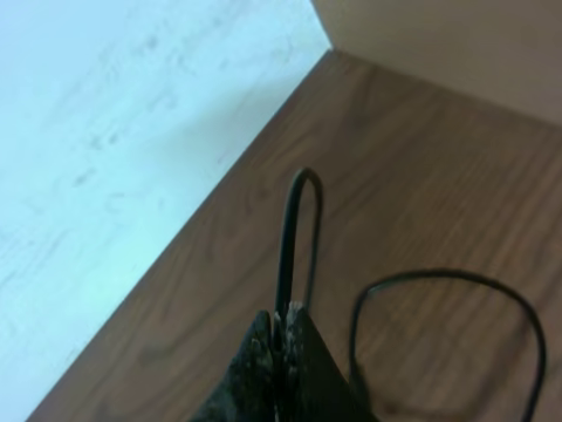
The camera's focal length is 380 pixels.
Compute the depth of the surface at x=378, y=331 in camera coordinates. Roughly is fine.
30 cm
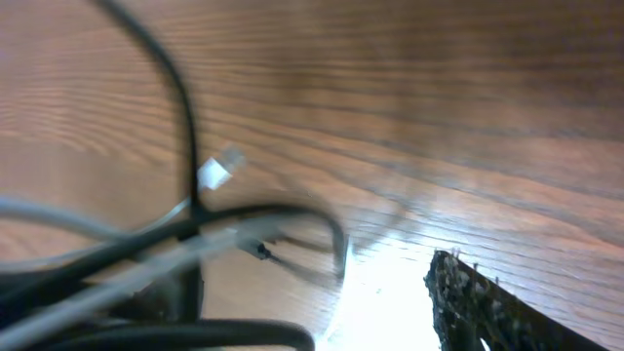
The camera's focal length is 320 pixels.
Compute the depth of the surface at x=580, y=142 in camera coordinates. Roughly is fine.
14 cm
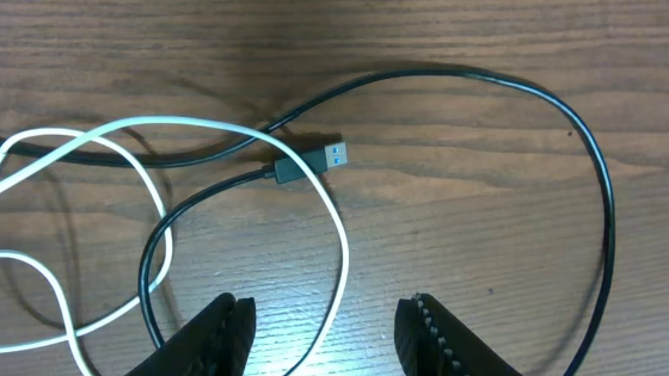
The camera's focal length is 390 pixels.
Compute the depth of the surface at x=92, y=341 in camera coordinates. Roughly is fine.
19 cm
